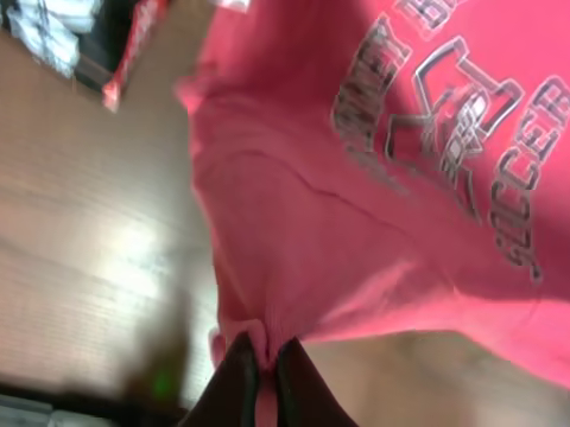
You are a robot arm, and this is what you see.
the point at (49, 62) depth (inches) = 11.1
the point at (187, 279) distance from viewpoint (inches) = 15.0
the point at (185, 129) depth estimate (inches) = 13.5
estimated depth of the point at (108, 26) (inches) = 10.7
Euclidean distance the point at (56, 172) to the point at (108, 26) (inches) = 5.5
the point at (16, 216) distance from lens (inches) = 13.3
